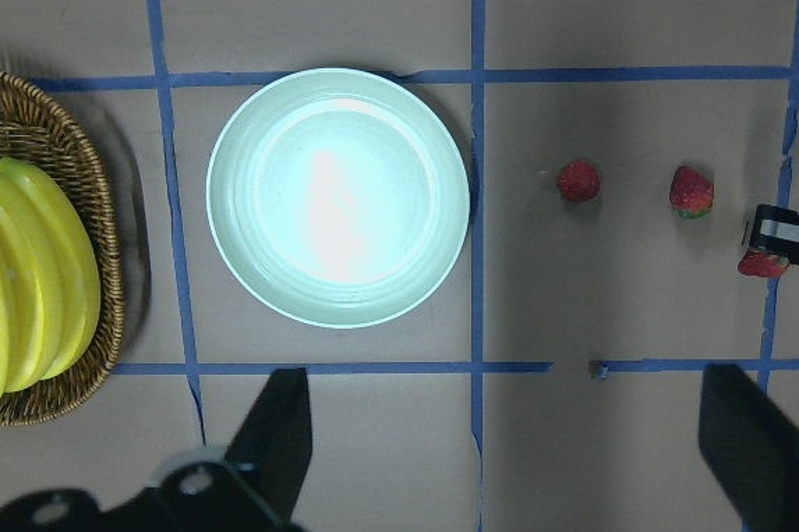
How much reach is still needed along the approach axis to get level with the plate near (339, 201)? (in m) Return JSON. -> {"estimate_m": 0.345}
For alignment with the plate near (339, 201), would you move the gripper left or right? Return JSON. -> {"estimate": "left"}
